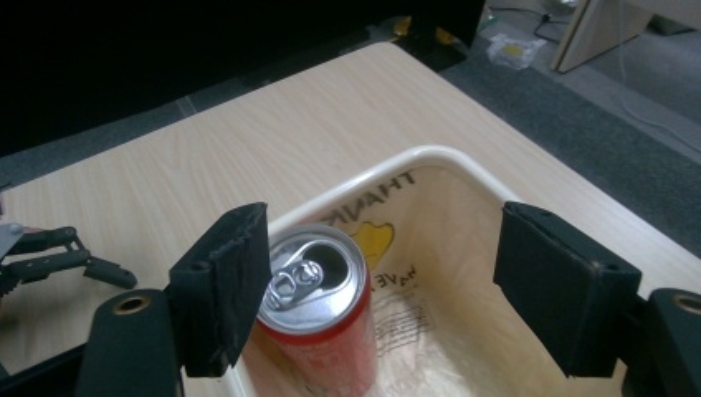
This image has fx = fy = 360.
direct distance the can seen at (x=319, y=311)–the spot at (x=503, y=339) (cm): 16.0
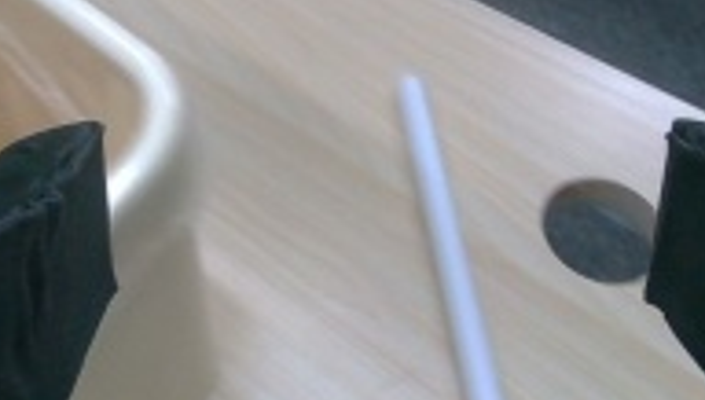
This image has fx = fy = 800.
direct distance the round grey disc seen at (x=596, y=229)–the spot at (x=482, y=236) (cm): 5.3
